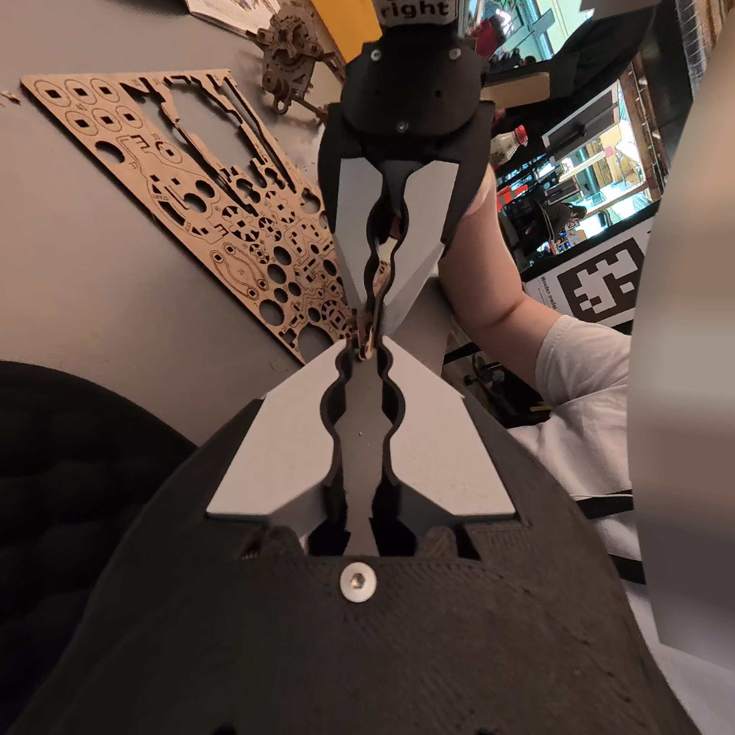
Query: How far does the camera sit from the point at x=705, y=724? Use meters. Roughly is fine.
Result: Roughly 0.17 meters from the viewpoint.
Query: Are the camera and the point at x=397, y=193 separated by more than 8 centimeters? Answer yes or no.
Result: Yes
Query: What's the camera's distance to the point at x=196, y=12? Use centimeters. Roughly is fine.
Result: 21 centimeters from the camera.
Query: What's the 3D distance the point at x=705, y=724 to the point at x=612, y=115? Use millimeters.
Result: Approximately 2111 millimeters.
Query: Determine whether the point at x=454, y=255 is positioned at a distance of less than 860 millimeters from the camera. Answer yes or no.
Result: Yes
